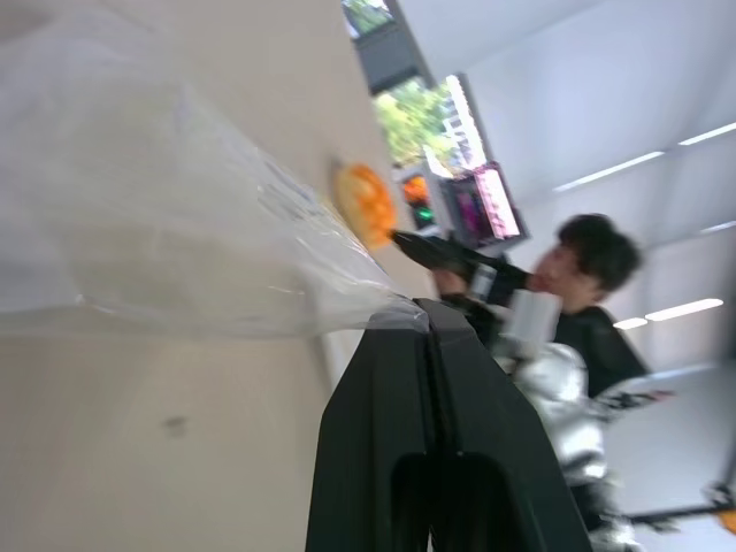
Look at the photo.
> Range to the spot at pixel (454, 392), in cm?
About 6.4cm.
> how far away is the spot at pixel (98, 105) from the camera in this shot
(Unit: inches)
About 5.5in.
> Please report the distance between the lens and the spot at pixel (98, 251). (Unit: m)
About 0.125m.
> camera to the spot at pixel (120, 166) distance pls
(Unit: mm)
About 138mm.
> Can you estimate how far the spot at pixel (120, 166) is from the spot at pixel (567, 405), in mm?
About 278mm.
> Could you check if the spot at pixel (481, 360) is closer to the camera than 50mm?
Nope.
